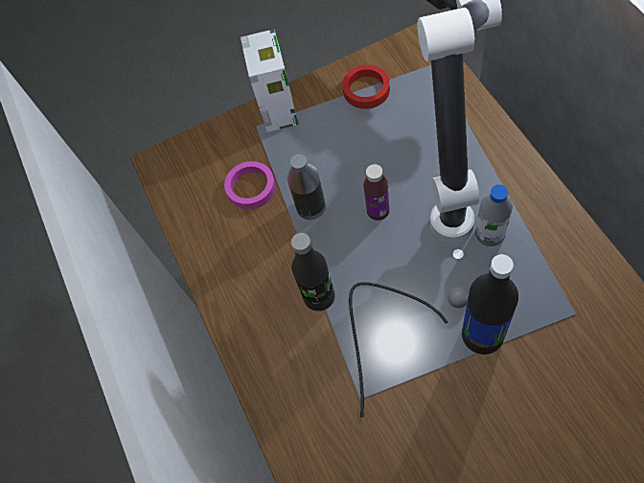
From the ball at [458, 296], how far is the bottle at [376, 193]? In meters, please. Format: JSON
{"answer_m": 0.24}
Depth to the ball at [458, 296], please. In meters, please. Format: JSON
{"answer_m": 1.20}
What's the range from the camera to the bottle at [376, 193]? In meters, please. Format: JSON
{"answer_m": 1.24}
